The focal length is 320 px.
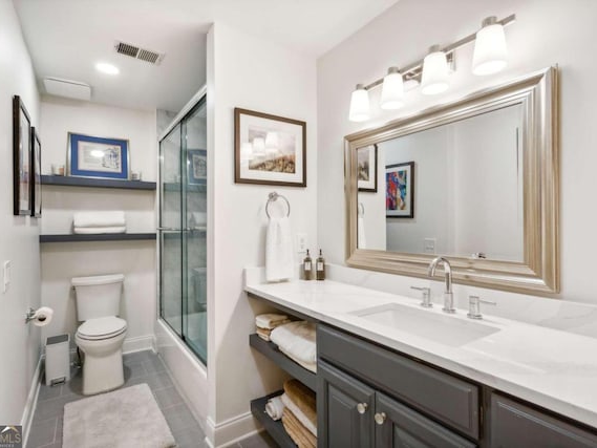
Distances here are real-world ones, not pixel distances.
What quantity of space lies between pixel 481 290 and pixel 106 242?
3090 millimetres

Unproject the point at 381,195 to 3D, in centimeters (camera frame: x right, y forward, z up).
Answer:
(47, 183, 16)

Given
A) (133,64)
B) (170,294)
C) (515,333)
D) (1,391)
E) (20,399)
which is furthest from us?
(170,294)

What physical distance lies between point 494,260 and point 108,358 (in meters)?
2.68

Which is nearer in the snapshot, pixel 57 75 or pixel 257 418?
pixel 257 418

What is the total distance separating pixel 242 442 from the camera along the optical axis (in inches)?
72.7

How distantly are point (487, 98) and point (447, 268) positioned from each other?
0.72m

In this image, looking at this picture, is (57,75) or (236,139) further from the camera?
(57,75)

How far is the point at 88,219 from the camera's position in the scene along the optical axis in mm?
2800

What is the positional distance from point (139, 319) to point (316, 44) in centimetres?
298

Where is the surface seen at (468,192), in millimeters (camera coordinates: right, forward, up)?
(756, 1442, 140)

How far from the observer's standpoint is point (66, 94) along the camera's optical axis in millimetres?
2718

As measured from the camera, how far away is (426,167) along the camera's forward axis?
163cm

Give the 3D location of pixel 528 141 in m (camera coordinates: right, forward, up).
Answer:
(0.87, 1.23, 0.31)

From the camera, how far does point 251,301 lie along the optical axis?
194cm

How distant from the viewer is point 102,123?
9.95ft

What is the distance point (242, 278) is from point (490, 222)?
131 centimetres

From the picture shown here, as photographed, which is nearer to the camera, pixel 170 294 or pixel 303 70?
pixel 303 70

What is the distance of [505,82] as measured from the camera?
127 cm

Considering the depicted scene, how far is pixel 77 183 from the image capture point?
2.75 m

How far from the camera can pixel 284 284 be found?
6.34 feet

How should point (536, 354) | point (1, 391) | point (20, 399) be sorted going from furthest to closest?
point (20, 399) → point (1, 391) → point (536, 354)

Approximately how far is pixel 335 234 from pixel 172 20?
5.16 feet
